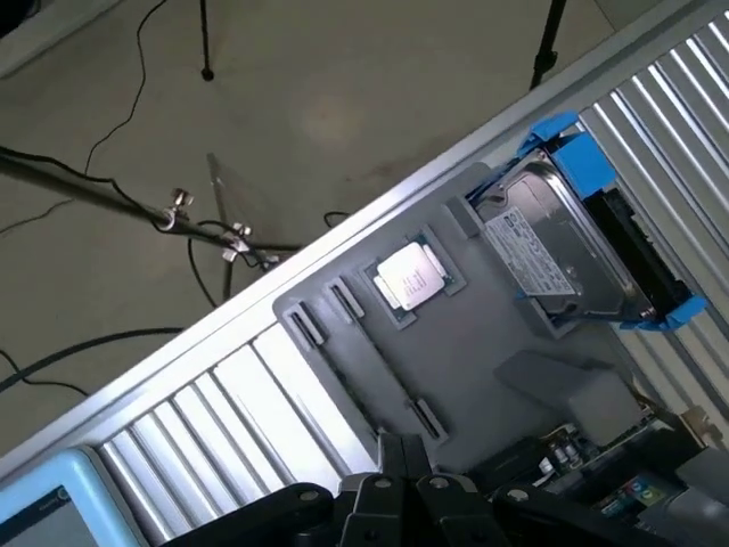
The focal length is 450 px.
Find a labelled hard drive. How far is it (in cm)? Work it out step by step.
Location: (542, 233)
Opposite edges: (502, 176), (601, 318)
Size in pixels = √((601 − 502)² + (318 − 176)²) = 173 px
Physical size ≈ 9.9 cm
Distance from the camera = focal length × physical size / size in pixels = 450 × 9.9 / 173 = 25.8 cm
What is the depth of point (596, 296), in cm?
23.7
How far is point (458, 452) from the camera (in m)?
0.347
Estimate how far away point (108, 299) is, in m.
1.229
